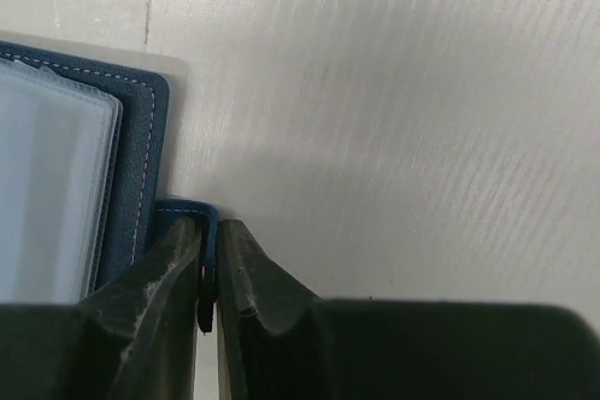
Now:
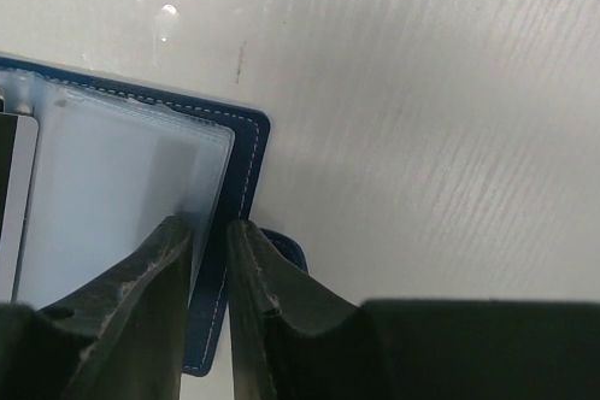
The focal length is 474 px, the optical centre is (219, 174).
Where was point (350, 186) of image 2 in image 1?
[277, 156]
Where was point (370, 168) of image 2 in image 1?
[298, 135]
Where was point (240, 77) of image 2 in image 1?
[148, 37]
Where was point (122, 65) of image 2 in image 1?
[22, 26]
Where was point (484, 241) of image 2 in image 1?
[433, 218]
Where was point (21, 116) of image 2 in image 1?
out of view
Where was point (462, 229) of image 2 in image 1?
[406, 204]
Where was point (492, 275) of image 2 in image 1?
[444, 257]
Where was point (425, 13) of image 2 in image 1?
out of view
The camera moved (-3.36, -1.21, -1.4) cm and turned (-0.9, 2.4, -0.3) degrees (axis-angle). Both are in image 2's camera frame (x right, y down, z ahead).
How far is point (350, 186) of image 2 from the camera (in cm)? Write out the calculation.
Match in image 1: (277, 156)
Lens distortion: small
Corrected for the turn = (277, 156) rotated by (0.9, -2.4, 0.3) degrees = (257, 149)
Disparity in x = 257 − 350 = -93 px
Pixels from centre = 257 − 219 = 38 px
Depth = (focal length × move right − pixels from centre × move ahead) ÷ disparity = (474 × (-3.36) − 38 × (-1.4)) ÷ (-93) = (-1592.64 − (-53.2)) ÷ (-93) = -1539.44 ÷ (-93) = 16.6 cm
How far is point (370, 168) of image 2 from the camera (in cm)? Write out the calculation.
Match in image 1: (298, 135)
Lens distortion: small
Corrected for the turn = (298, 135) rotated by (0.9, -2.4, 0.3) degrees = (278, 128)
Disparity in x = 278 − 370 = -92 px
Pixels from centre = 278 − 219 = 59 px
Depth = (focal length × move right − pixels from centre × move ahead) ÷ disparity = (474 × (-3.36) − 59 × (-1.4)) ÷ (-92) = (-1592.64 − (-82.6)) ÷ (-92) = -1510.04 ÷ (-92) = 16.4 cm
